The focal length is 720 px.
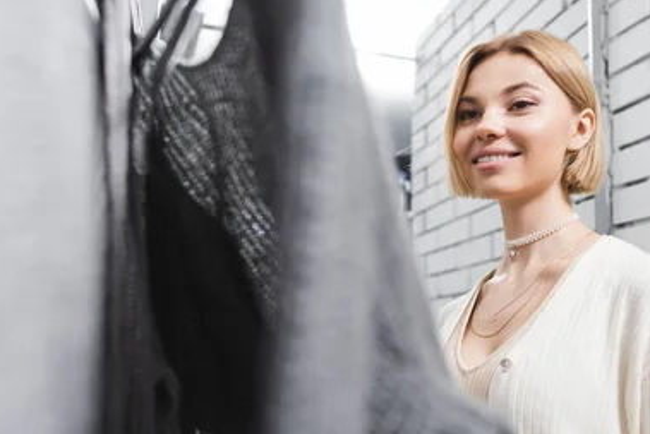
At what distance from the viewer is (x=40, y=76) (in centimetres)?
30

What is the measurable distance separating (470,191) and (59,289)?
3.37ft

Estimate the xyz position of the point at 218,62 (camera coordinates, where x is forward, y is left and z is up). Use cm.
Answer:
(32, 5, 7)

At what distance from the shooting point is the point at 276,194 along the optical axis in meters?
0.26

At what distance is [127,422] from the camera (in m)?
0.35

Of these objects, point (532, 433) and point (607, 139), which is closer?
point (532, 433)

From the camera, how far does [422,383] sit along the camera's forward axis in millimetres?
244

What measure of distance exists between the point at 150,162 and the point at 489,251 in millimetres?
1444

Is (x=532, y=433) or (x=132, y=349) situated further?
(x=532, y=433)

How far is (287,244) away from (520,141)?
2.77 ft

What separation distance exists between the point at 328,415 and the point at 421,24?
210 centimetres

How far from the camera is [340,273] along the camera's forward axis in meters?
0.22

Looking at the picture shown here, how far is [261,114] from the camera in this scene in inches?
11.3

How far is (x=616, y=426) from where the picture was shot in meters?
0.79

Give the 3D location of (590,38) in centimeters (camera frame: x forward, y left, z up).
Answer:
(157, -59, 39)

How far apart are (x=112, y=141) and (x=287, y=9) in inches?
5.6

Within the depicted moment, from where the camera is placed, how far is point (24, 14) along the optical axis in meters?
0.30

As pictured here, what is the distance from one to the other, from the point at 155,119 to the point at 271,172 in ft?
0.44

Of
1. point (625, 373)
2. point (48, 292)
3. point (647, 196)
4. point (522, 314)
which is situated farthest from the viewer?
point (647, 196)

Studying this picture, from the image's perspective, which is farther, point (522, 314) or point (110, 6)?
point (522, 314)

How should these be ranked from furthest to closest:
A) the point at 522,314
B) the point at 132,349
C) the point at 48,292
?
1. the point at 522,314
2. the point at 132,349
3. the point at 48,292

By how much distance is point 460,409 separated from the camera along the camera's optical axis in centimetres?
25

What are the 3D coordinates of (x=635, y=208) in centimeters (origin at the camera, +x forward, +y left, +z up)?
(144, -64, 2)
